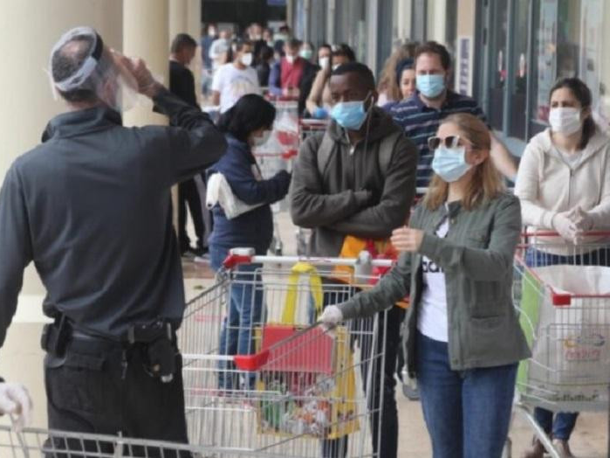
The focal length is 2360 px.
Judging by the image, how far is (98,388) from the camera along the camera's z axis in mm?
7235

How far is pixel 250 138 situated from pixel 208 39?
55553 millimetres

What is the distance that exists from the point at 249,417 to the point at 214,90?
73.6ft

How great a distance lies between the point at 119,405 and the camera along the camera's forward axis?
729 centimetres

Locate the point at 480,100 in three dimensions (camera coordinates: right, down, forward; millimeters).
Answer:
(1786, -1311, 23990)

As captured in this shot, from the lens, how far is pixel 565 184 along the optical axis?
447 inches

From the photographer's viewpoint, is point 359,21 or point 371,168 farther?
point 359,21

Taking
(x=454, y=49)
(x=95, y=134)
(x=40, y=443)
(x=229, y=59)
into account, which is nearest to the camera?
(x=95, y=134)

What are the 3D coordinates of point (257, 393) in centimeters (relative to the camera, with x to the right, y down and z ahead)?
(-17, 58, 826)

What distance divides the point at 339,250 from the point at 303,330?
2.39m

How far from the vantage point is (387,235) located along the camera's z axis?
33.6 feet

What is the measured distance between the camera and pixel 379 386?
9.77 m

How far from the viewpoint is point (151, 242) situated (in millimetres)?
7328

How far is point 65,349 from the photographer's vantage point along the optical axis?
7.28 meters

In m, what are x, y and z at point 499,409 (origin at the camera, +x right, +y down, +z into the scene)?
(0.68, 0.63, 8.29)

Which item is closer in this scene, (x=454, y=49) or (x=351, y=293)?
(x=351, y=293)

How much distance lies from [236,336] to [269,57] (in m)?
37.4

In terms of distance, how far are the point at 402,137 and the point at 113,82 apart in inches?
125

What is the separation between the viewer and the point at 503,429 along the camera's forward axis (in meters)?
8.33

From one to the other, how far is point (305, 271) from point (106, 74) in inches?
81.7

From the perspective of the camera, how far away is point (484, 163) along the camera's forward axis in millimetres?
8552

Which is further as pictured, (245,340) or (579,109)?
(579,109)

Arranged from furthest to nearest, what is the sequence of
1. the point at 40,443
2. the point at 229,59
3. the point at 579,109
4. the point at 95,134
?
the point at 229,59, the point at 579,109, the point at 40,443, the point at 95,134
